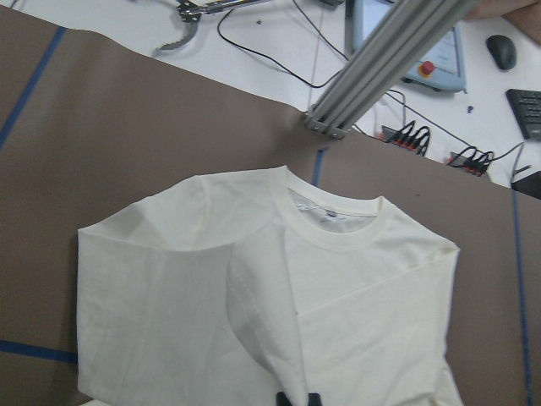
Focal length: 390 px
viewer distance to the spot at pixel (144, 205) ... 19.0 inches
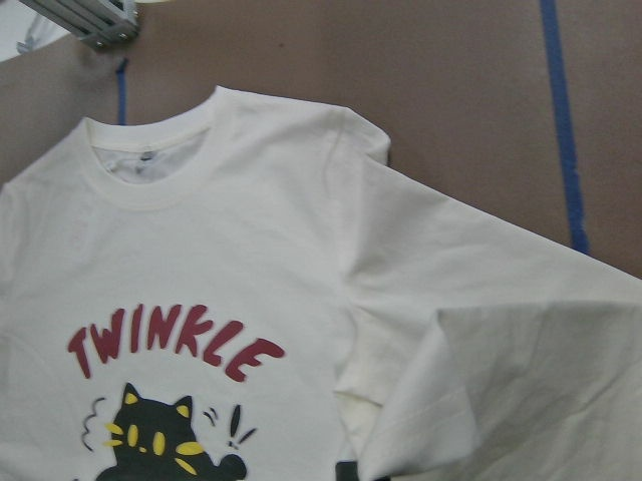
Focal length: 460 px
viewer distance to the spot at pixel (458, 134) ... 13.7 inches
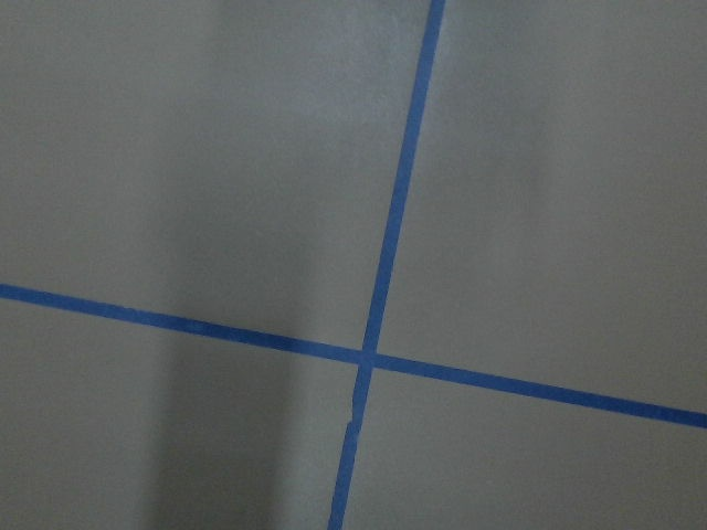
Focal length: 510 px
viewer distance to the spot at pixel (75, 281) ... 14.0 inches
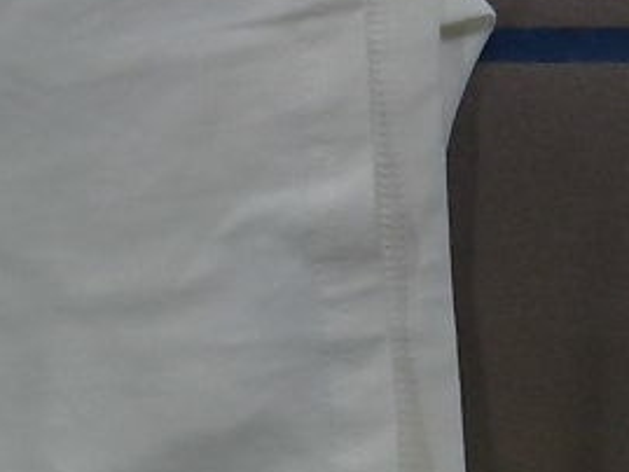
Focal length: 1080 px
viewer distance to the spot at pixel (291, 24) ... 12.5 inches
